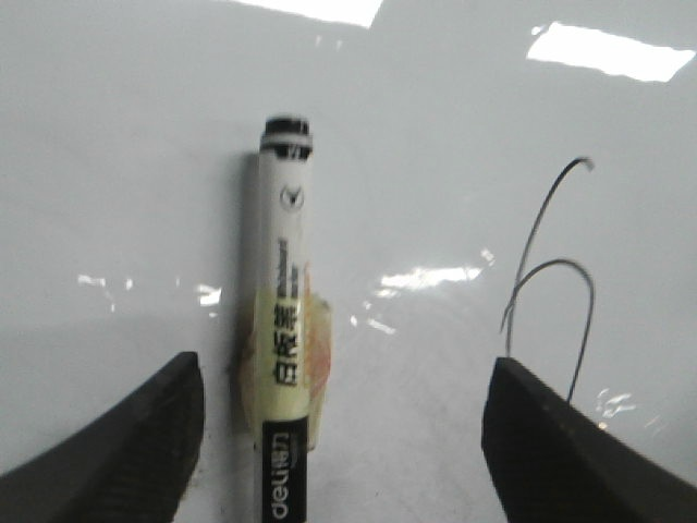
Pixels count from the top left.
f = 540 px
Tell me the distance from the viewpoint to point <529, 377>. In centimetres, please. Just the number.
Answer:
10.4
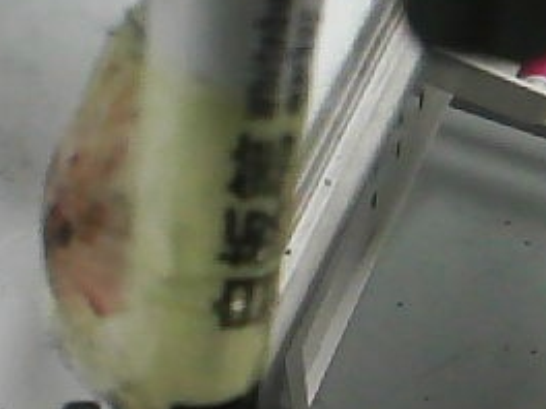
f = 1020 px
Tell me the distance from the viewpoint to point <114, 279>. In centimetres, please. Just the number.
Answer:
9.0
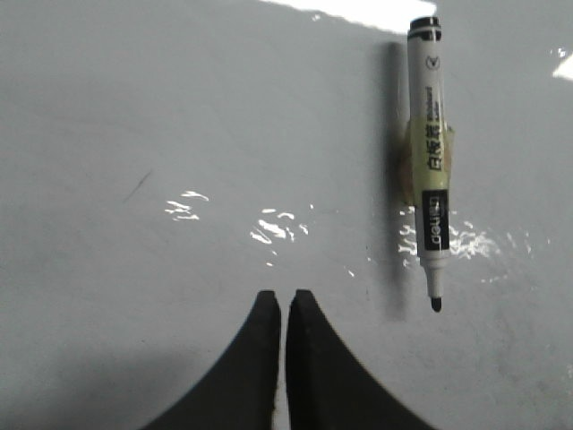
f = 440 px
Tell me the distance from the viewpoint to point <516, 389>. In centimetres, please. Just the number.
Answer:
25.4
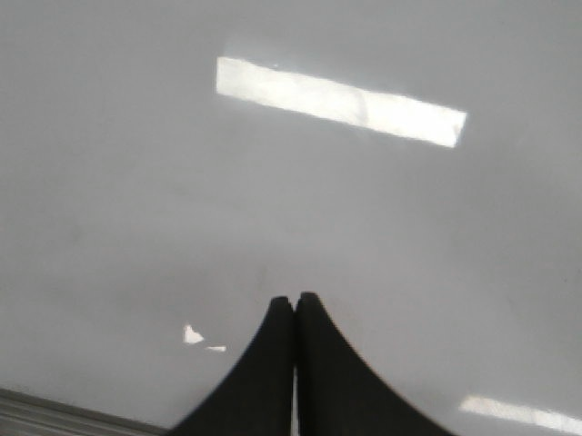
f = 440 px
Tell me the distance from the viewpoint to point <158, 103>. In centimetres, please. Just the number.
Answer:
19.9
